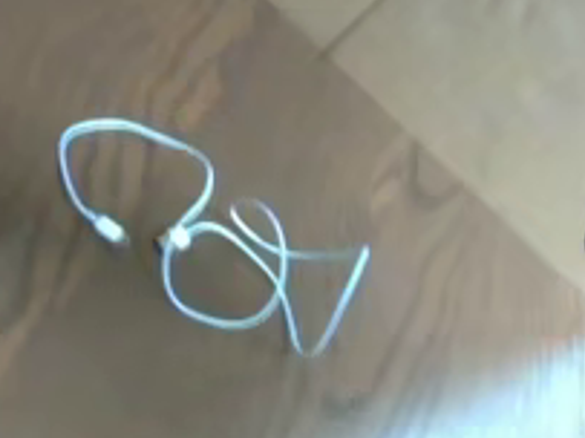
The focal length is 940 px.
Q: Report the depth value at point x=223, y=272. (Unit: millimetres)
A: 650 mm
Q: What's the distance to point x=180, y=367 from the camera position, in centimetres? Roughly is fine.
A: 57 cm
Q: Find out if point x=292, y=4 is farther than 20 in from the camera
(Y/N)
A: Y
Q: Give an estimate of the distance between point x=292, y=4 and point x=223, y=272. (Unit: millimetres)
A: 383 mm
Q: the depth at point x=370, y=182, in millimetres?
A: 870 mm
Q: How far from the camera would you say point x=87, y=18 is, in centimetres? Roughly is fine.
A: 72 cm
